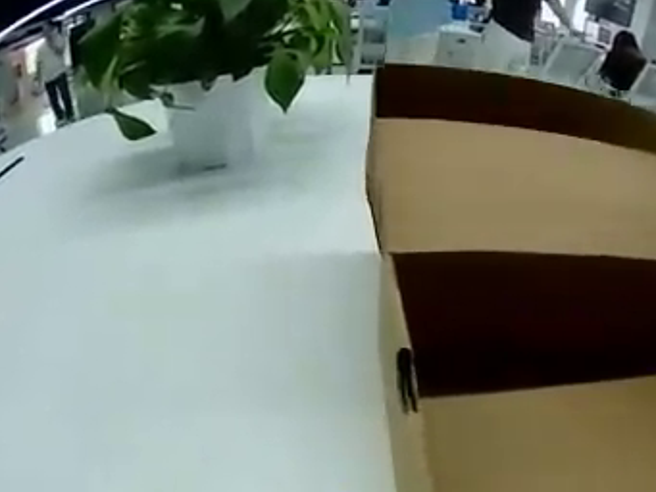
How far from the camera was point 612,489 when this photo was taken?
0.148 metres

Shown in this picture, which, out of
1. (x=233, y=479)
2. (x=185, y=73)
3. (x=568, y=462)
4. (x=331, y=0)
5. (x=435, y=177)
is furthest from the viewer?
(x=331, y=0)

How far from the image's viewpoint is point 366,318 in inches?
11.40

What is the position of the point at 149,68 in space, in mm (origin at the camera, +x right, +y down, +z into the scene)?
(-213, -207, 401)

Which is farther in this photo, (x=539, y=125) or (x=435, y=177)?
(x=539, y=125)

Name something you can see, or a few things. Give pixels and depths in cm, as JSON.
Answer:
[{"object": "brown cardboard shoe box", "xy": [608, 444], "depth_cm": 16.9}, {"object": "raised lid", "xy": [560, 187], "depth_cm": 24.9}, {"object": "potted plant", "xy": [212, 22], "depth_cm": 37.2}, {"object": "white table", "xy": [89, 387], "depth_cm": 25.5}]

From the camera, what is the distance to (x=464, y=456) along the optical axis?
0.181 m

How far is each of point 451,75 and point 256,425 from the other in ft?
0.899

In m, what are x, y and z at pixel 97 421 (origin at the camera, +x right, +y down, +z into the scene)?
(-0.169, 0.106, 0.231)

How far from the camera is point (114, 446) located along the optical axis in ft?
0.706

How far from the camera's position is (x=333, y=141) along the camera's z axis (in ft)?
1.908

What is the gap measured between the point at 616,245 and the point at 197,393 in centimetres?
29.8

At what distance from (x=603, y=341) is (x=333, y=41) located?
47.6cm

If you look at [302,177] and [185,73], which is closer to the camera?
[185,73]

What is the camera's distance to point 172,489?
19.2cm

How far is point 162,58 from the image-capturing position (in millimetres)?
382

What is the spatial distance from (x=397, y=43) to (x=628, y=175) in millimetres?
2638

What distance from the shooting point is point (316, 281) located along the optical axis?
32.7 cm
